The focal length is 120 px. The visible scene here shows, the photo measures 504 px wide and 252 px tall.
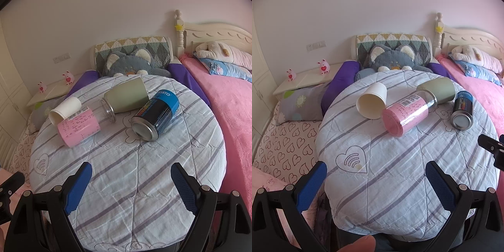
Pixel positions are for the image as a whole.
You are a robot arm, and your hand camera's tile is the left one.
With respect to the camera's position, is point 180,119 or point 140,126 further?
point 180,119

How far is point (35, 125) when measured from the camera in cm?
100.6

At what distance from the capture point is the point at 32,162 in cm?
25.7

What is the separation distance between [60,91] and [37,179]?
1.116 metres

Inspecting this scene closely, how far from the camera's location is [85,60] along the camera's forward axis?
1144mm

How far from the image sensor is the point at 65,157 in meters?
0.252

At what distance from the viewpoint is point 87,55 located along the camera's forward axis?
1098mm

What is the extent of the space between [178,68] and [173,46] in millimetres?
403

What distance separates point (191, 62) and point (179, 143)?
0.988m

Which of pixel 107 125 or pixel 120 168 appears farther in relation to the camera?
pixel 107 125

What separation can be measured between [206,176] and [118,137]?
7.96 inches

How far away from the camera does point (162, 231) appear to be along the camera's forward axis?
12.4 centimetres

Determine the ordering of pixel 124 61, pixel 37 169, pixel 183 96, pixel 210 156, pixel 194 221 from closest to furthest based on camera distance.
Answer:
pixel 194 221
pixel 210 156
pixel 37 169
pixel 183 96
pixel 124 61

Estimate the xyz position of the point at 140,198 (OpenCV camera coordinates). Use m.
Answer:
(0.023, 0.120, 0.170)

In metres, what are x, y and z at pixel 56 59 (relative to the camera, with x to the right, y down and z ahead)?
(-0.856, -0.820, 1.123)

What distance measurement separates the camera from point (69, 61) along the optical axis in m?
1.151

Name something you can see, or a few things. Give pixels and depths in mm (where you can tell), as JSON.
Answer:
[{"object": "round striped cushion", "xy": [129, 174], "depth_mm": 204}, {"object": "pink-labelled glass bottle", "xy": [80, 128]}, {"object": "pink blanket", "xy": [249, 126]}, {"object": "white paper cup", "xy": [65, 111], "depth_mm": 286}, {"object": "olive green cup", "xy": [127, 99], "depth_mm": 278}]

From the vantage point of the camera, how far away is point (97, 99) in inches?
15.15
